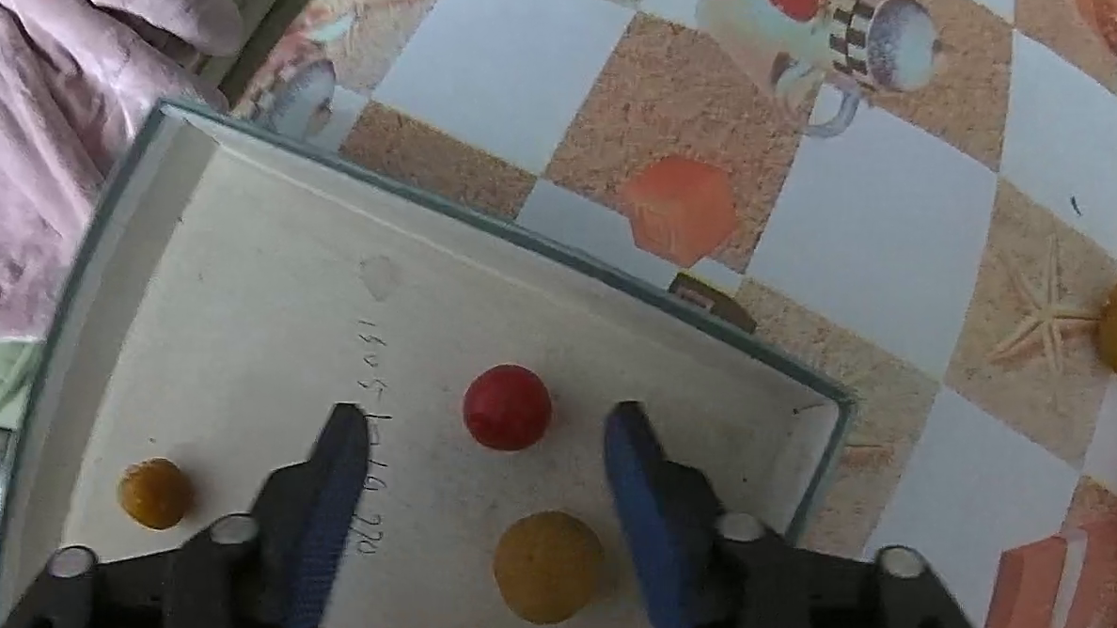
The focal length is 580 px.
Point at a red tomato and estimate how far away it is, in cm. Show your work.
Pixel: (508, 409)
Endpoints: (469, 432), (545, 385)
Apparent size = sqrt((545 - 469)^2 + (432 - 385)^2) = 89 px
Physical size ≈ 2.0 cm
Distance = focal length * physical size / apparent size = 580 * 2.0 / 89 = 13.0 cm
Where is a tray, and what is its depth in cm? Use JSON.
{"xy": [683, 315], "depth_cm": 10.5}
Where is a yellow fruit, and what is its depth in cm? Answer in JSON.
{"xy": [548, 566], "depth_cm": 10.7}
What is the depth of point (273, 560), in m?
0.070
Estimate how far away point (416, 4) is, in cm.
18.5
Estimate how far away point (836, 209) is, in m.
0.131
